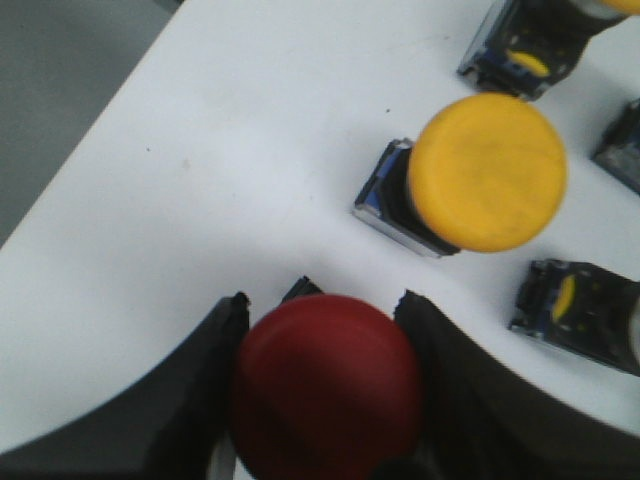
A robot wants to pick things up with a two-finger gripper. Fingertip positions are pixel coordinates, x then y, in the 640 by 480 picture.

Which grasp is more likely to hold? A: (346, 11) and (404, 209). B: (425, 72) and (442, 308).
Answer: B

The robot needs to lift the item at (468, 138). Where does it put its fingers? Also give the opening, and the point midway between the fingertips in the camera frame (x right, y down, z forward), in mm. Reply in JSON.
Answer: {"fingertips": [[412, 92], [485, 285]], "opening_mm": 61, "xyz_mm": [38, -9, 145]}

